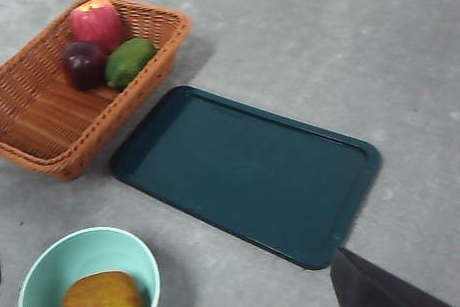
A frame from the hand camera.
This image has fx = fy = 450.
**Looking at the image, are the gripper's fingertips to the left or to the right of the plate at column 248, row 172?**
left

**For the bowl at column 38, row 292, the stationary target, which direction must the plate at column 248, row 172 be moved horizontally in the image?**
left

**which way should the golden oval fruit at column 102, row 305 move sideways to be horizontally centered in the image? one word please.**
right

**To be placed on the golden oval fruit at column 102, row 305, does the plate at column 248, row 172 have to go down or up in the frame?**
down

